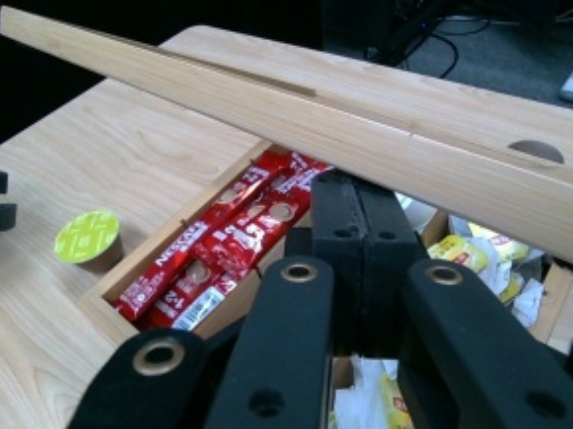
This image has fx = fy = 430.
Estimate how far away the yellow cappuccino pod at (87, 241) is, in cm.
36.0
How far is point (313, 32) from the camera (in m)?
1.78
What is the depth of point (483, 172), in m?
0.08
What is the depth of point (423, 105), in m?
0.46
